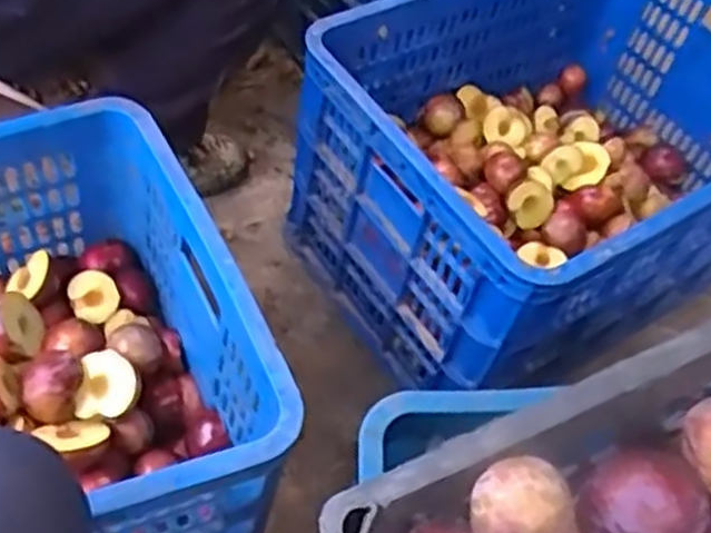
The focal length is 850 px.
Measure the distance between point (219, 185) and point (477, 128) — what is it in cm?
33.0

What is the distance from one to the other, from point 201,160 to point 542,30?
0.470 metres

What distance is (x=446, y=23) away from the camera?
3.125 feet

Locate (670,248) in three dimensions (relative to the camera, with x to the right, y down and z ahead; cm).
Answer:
(31.2, -1.8, 85.1)

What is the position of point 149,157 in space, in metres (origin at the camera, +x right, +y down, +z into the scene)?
(-0.175, -0.093, 0.713)

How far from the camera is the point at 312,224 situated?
40.16 inches

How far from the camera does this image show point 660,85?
46.01 inches

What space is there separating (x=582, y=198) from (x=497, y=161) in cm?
10.5

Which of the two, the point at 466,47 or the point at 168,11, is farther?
the point at 466,47

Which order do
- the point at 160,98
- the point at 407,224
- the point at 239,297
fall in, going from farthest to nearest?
the point at 160,98 > the point at 407,224 > the point at 239,297

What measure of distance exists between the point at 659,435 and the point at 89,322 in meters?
0.517

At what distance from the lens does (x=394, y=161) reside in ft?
2.587

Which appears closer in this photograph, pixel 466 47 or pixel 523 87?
pixel 466 47

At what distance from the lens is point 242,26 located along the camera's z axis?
34.03 inches

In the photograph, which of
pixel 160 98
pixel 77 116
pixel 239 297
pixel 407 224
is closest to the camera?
pixel 239 297

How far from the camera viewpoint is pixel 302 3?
1171 mm

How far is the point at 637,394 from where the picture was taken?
0.457 metres

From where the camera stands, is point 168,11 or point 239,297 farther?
point 168,11

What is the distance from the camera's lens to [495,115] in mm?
1031

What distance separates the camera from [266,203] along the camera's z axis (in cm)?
109.0

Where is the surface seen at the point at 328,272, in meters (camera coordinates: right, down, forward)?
(-0.032, 0.006, 1.029)

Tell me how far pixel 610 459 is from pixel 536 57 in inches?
30.23

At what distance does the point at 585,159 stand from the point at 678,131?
0.225 meters
